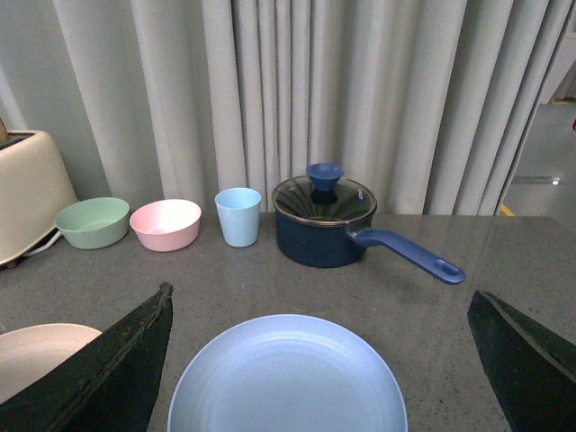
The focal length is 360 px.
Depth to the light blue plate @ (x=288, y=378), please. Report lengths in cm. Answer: about 38.5 cm
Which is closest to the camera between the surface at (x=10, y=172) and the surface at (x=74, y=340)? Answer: the surface at (x=74, y=340)
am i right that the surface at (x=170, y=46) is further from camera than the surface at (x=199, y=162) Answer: no
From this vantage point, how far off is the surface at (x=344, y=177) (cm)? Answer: about 63.8 cm
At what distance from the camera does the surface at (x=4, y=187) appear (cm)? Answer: about 53.0 cm
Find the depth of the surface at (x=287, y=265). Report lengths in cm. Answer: about 57.0 cm
